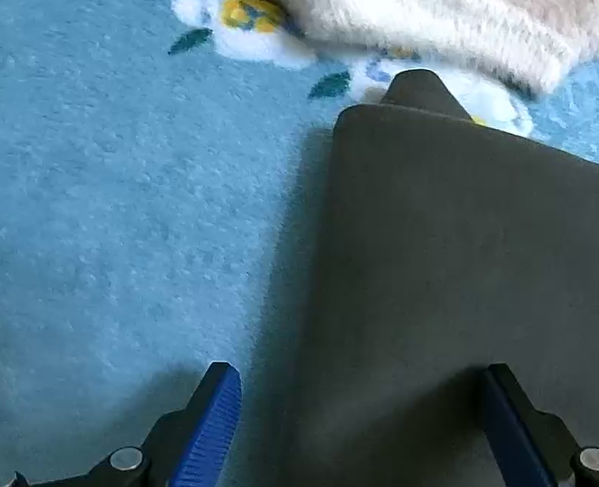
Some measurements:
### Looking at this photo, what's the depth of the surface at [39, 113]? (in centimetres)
about 12.6 cm

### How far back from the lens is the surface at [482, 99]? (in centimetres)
about 19.4 cm

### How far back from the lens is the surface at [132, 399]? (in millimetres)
about 134 mm

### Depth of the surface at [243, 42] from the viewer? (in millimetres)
about 157 mm

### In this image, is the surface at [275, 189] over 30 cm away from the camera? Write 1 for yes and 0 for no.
0

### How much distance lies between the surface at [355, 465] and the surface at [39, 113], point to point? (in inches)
about 5.7 in

